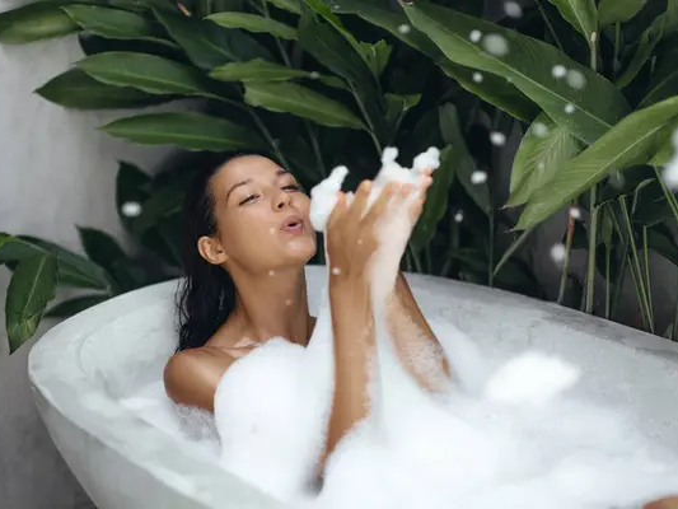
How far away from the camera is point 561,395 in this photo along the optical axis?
1263 millimetres

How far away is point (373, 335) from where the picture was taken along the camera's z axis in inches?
40.3

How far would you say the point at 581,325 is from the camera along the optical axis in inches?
48.9

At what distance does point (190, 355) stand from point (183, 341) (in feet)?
0.61

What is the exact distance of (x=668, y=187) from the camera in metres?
1.13

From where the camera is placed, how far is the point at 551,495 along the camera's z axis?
1088mm

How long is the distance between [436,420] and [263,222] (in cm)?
32

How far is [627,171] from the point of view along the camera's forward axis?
112 cm

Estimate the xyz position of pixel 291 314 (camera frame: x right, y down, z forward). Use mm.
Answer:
(-61, 78, 1211)

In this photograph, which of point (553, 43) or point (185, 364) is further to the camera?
point (553, 43)

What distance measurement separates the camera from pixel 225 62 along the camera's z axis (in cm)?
144

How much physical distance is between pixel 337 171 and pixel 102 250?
669 millimetres

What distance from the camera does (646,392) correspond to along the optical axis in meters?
1.16

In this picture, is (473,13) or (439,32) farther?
(473,13)

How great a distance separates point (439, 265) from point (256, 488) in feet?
2.95

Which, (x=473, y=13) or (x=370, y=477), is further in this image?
(x=473, y=13)

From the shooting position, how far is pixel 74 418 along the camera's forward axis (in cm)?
98

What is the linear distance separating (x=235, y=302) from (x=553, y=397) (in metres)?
0.45

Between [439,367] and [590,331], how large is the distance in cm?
20

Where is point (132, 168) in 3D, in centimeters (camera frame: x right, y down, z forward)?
(-35, -15, 157)

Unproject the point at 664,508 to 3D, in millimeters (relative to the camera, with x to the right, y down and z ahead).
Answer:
(327, 255, 943)
